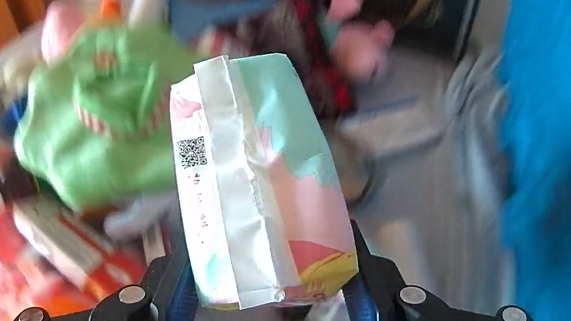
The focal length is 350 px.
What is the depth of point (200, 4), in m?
0.440
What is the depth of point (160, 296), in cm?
7.8
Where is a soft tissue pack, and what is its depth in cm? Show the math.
Location: (260, 180)
Edges: (179, 195), (335, 168)
Size in the image = sqrt((335 - 179)^2 + (195 - 168)^2) = 158 px
Physical size: about 4.3 cm
Depth = focal length * physical size / size in the image = 350 * 4.3 / 158 = 9.5 cm
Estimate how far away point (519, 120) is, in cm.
25.2
